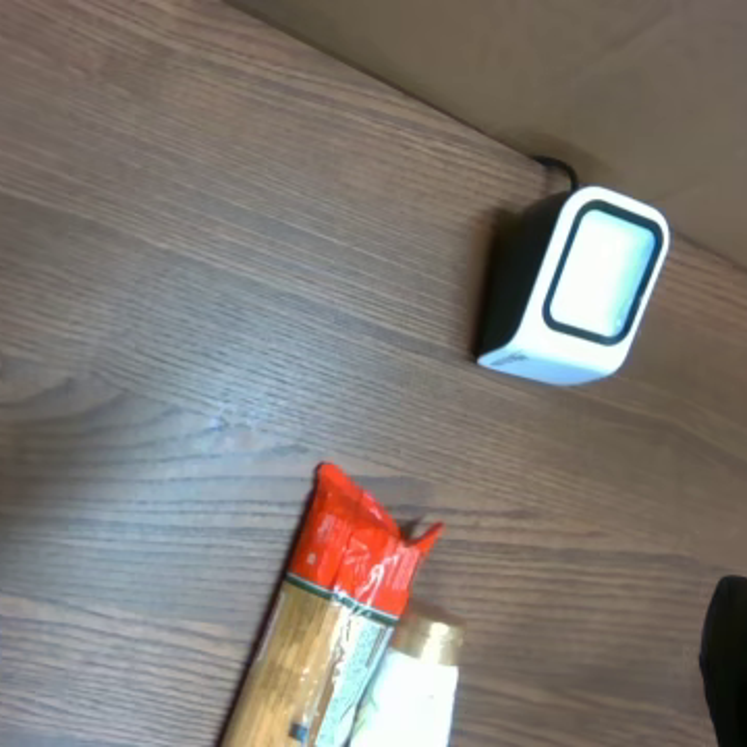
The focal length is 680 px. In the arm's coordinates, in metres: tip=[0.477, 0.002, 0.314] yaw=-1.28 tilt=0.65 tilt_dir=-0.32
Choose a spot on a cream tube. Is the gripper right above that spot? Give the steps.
Cream tube: at (405, 714)
Going straight down, the gripper lands at: (113, 466)
Offset right in the image ~ 0.166 m
Offset up in the image ~ -0.148 m
Image right, in the arm's axes = (cos(yaw), sin(yaw)) = (cos(-1.28), sin(-1.28)) = (0.287, -0.958)
Image up, in the arm's axes = (-sin(yaw), cos(yaw)) = (0.958, 0.287)
Move = offset right * image right + offset up * image up = 0.166 * (0.287, -0.958) + (-0.148) * (0.958, 0.287) = (-0.094, -0.202) m
New position = tip + move = (0.477, 0.002) + (-0.094, -0.202) = (0.383, -0.200) m
Length of the move = sqrt((-0.094)**2 + (-0.202)**2) = 0.223 m
Lined up (within 0.02 m)? 0.223 >= 0.02, so no
